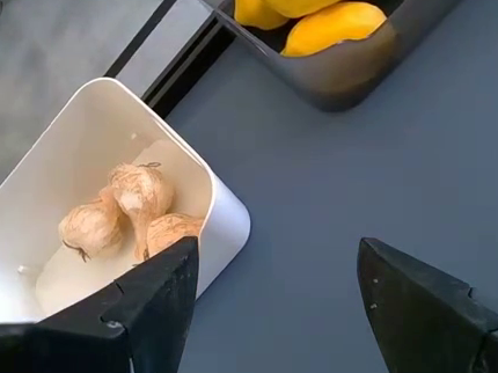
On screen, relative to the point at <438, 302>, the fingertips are higher.
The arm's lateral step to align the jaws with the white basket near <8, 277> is 200mm to the left.
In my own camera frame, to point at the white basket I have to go down.
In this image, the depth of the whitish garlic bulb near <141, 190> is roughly 264mm.
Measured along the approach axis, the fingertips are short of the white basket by 166mm.
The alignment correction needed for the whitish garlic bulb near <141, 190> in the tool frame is 80mm to the left and 31mm down.
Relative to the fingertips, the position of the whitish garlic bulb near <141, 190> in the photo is higher.
